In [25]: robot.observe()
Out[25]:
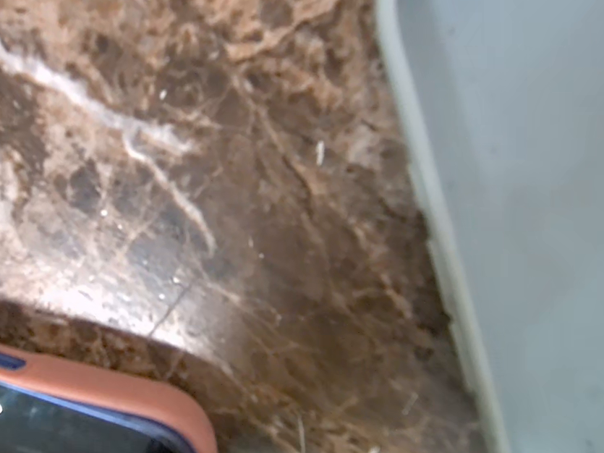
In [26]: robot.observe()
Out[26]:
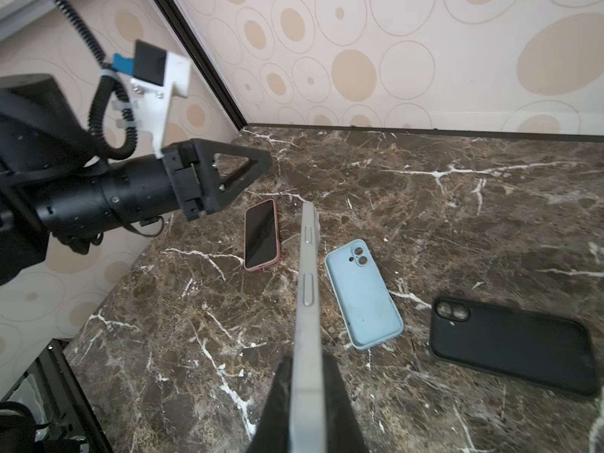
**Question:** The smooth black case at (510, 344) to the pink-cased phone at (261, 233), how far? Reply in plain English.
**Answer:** That's roughly 41.2 cm.

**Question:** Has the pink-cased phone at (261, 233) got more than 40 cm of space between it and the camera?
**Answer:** yes

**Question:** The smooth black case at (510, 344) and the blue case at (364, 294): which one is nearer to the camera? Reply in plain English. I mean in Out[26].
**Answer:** the smooth black case

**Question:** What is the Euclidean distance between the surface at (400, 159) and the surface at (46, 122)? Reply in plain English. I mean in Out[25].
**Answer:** Approximately 6.5 cm.

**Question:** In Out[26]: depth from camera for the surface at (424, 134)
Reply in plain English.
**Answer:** Around 50.4 cm.

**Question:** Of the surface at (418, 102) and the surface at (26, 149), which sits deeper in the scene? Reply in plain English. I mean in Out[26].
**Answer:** I'd go with the surface at (418, 102).

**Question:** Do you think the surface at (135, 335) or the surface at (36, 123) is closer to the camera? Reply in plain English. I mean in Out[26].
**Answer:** It's the surface at (36, 123).

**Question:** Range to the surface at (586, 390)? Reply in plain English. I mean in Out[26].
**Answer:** Estimated at 23.9 cm.

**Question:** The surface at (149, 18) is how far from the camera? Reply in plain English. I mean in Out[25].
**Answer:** The surface at (149, 18) sits about 8.1 cm away.

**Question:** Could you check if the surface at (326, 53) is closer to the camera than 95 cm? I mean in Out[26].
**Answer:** yes

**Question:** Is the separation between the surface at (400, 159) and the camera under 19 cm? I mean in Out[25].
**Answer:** yes

